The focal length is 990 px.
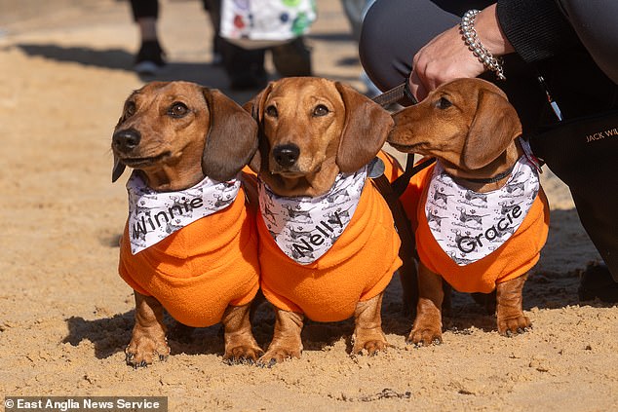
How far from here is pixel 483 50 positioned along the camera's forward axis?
3727 mm

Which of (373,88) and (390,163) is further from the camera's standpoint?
(373,88)

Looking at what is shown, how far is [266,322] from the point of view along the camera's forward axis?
14.2 feet

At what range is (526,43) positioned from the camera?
3.63 meters

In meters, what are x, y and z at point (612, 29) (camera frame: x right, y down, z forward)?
(1.05, -0.61, 3.39)

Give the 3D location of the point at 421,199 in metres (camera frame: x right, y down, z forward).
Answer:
(0.46, -0.03, 4.02)

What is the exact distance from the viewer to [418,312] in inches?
154

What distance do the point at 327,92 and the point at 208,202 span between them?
0.62 meters

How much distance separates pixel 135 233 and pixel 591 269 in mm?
1945

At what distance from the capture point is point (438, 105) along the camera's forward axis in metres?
3.81

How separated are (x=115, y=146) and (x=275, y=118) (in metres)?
0.60

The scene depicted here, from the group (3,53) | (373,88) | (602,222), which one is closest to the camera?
(602,222)

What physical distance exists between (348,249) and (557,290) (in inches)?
48.9

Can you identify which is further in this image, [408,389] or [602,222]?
[602,222]

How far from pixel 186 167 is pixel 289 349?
2.59 feet

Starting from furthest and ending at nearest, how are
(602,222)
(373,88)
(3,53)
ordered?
(3,53) → (373,88) → (602,222)

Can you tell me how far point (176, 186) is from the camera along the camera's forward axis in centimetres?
372

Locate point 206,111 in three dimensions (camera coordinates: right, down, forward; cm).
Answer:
(-40, -36, 379)

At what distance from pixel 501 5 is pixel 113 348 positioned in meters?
2.03

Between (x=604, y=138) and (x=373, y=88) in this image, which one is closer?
(x=604, y=138)

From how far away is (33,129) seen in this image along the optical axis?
868 centimetres

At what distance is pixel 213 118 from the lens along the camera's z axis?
12.2ft

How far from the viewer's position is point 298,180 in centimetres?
367
